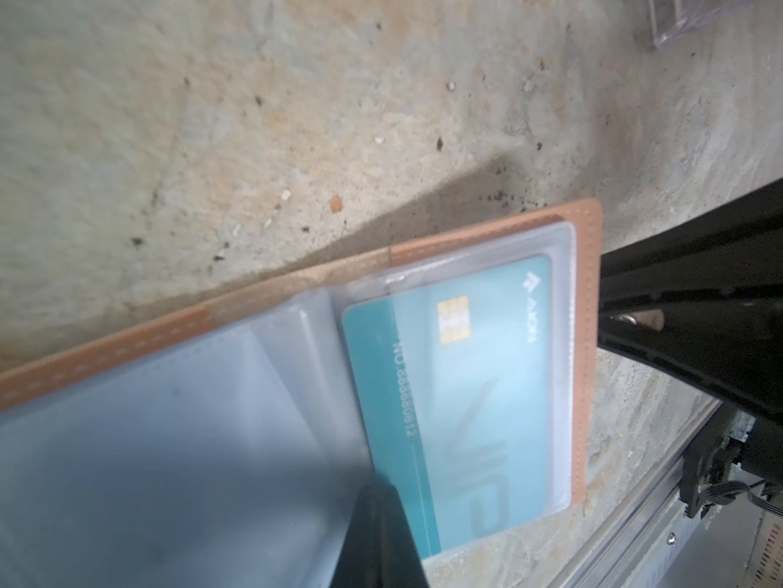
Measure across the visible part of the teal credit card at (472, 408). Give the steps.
Real size ≈ 5.8 cm
Edges: (367, 435), (549, 389)
Size in pixels = √((549 − 367)² + (435 − 389)²) = 188 px
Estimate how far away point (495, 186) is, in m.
0.108
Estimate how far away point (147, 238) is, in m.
0.062
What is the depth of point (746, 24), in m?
0.189
